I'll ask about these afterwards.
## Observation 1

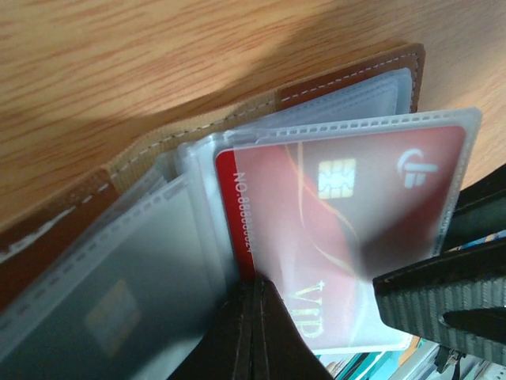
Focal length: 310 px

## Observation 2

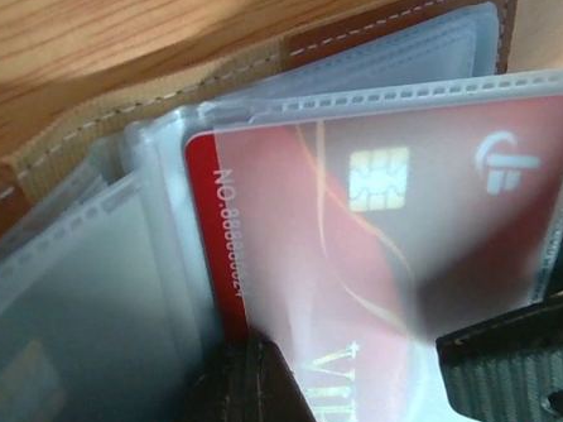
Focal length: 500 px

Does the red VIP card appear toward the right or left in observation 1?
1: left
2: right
2
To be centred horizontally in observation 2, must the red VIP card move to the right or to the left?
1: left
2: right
1
